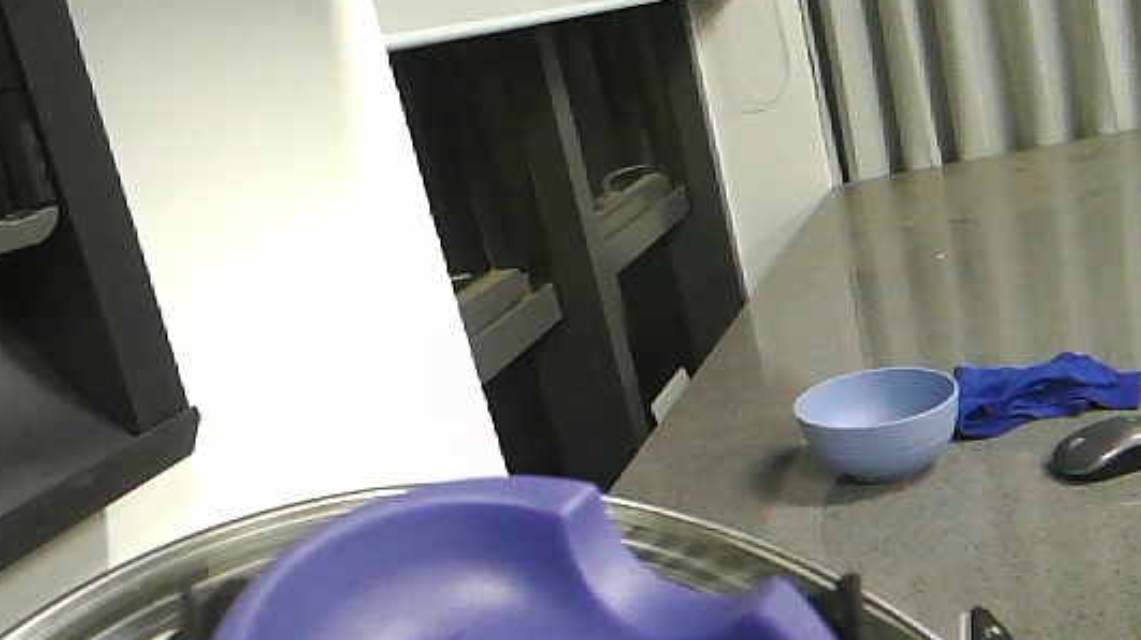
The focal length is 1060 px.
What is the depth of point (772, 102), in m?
2.468
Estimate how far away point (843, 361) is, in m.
1.305
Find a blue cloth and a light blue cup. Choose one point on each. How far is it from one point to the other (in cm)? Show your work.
Blue cloth: at (1000, 398), depth ~ 102.4 cm
Light blue cup: at (875, 424), depth ~ 101.6 cm
Gap in the image plane ~ 12.4 cm
Depth gap = 102.4 - 101.6 = 0.8 cm
Straight-line distance = sqrt(gap in the image plane**2 + depth gap**2) = sqrt(12.4**2 + 0.8**2) = 12.4 cm
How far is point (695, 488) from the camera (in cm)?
104.9
